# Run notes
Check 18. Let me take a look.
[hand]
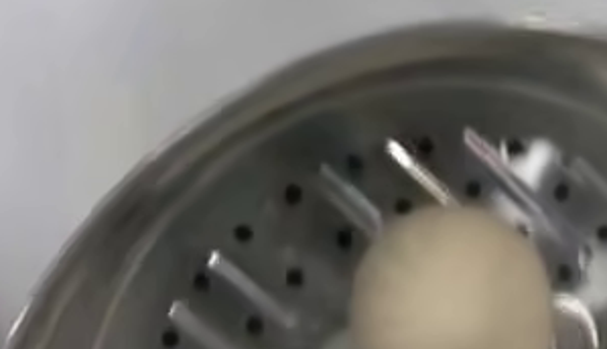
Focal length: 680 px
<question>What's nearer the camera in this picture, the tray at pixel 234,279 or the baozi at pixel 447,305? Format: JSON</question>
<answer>{"answer": "baozi"}</answer>
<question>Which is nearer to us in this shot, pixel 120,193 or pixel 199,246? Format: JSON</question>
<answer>{"answer": "pixel 120,193"}</answer>
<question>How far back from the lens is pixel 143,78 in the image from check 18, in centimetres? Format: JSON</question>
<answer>{"answer_cm": 39.4}</answer>
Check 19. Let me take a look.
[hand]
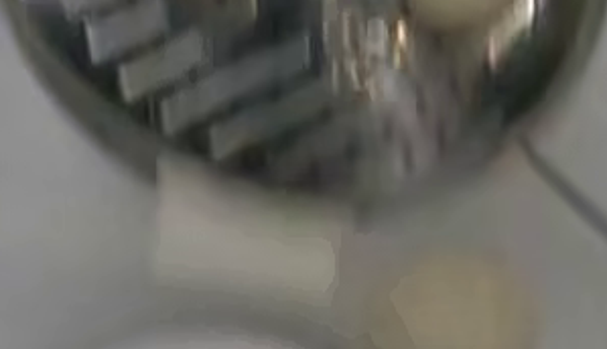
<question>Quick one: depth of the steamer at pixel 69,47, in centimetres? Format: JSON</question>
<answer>{"answer_cm": 33.3}</answer>
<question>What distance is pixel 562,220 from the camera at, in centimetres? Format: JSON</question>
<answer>{"answer_cm": 52.0}</answer>
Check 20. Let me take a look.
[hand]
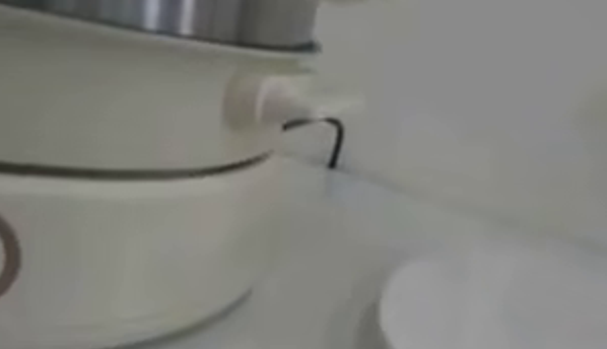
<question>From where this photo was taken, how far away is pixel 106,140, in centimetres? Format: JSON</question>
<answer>{"answer_cm": 27.6}</answer>
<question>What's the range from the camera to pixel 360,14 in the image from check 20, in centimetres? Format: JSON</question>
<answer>{"answer_cm": 65.5}</answer>
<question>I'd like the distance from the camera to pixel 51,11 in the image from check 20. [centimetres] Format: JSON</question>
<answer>{"answer_cm": 25.1}</answer>
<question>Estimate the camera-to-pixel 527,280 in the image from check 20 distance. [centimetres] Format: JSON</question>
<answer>{"answer_cm": 46.6}</answer>
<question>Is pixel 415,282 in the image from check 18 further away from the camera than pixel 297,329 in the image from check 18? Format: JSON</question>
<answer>{"answer": false}</answer>
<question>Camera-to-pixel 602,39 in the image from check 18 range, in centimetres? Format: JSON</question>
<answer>{"answer_cm": 17.6}</answer>
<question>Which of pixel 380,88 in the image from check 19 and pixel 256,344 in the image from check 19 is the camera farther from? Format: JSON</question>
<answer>{"answer": "pixel 256,344 in the image from check 19"}</answer>
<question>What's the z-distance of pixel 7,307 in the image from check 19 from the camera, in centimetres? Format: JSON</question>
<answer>{"answer_cm": 45.6}</answer>
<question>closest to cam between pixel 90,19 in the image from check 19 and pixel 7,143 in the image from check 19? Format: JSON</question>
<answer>{"answer": "pixel 90,19 in the image from check 19"}</answer>
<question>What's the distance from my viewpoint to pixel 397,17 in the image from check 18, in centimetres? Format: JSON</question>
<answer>{"answer_cm": 39.4}</answer>
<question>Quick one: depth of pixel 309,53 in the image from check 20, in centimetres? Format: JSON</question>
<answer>{"answer_cm": 34.8}</answer>
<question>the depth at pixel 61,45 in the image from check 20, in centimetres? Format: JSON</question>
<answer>{"answer_cm": 25.5}</answer>
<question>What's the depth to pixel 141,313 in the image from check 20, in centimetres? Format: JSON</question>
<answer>{"answer_cm": 30.8}</answer>
